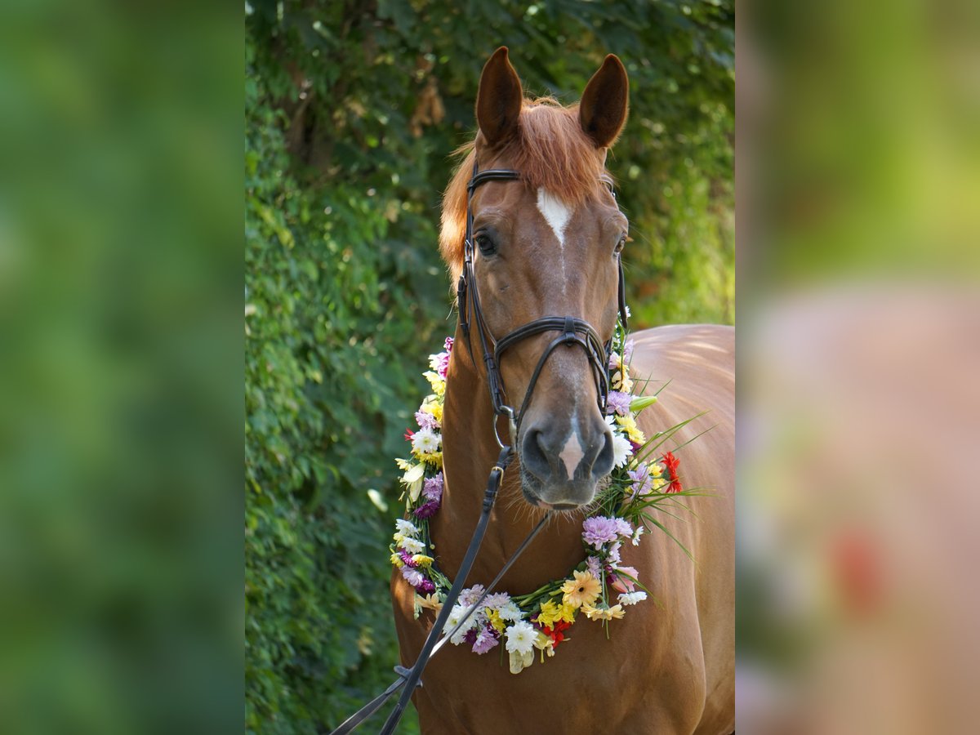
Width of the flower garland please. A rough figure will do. 2 ft
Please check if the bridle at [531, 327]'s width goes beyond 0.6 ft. yes
